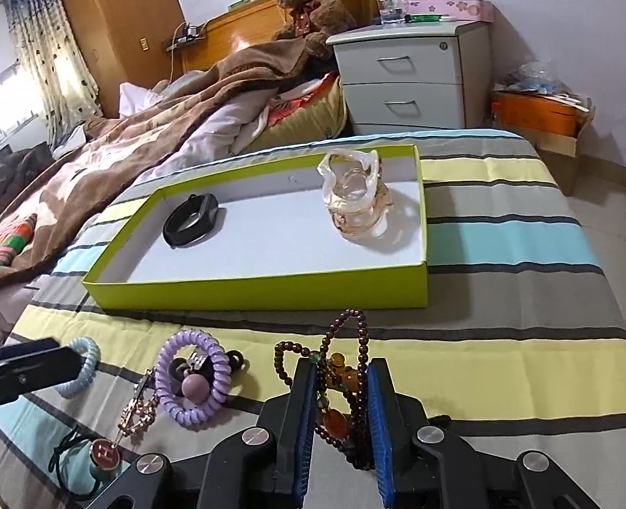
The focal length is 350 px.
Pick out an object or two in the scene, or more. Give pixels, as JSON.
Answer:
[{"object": "bead bracelet", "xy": [341, 372]}]

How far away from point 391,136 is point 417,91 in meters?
0.635

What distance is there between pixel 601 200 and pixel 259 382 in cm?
129.0

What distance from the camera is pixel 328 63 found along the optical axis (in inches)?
41.52

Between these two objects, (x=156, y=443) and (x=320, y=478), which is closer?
(x=320, y=478)

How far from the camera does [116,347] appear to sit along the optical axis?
229 millimetres

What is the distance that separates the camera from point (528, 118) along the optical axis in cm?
89.2

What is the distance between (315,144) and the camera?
0.401m

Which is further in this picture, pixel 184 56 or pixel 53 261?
pixel 184 56

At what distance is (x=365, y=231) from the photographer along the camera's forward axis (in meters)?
0.233

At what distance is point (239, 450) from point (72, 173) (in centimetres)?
129.1

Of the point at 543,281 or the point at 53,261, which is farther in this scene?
the point at 53,261

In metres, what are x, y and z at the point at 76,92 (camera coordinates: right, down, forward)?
(-1.867, -1.300, 2.026)

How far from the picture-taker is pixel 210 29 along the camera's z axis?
5.514 ft

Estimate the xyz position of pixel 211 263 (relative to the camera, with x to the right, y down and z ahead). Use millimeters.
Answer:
(-82, 6, 271)

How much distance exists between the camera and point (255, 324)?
8.30 inches

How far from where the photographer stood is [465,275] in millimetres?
195

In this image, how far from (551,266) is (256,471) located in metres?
0.201
